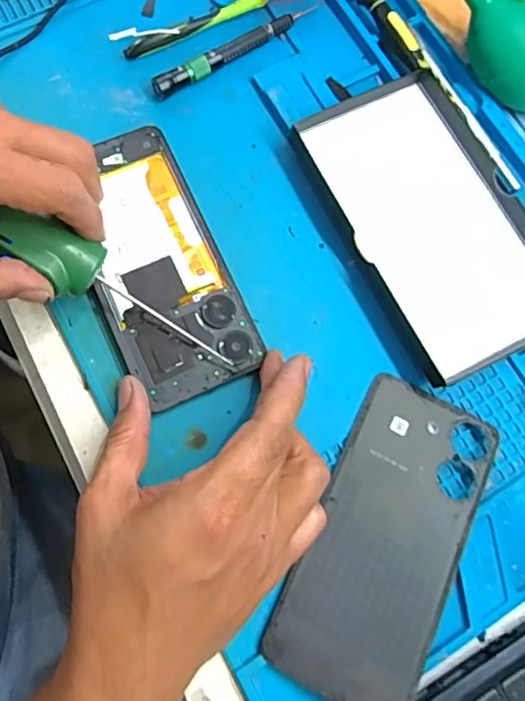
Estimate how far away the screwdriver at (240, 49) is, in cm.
38.3
